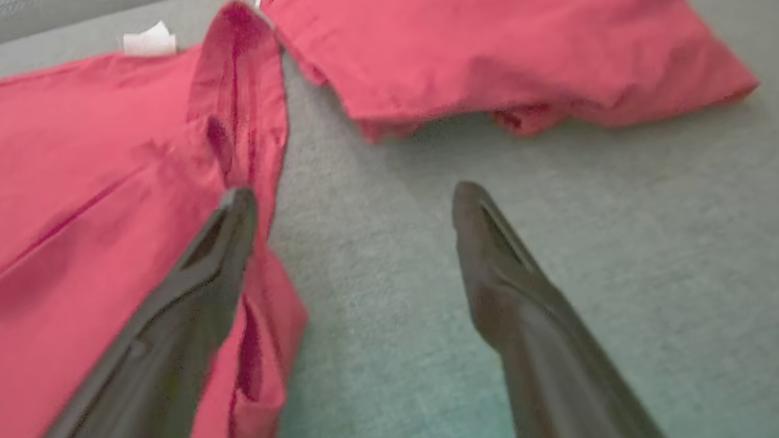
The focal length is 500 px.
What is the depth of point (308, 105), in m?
0.22
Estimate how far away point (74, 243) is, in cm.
15.4
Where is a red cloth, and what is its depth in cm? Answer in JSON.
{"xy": [474, 20], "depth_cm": 19.9}
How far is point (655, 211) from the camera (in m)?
0.17
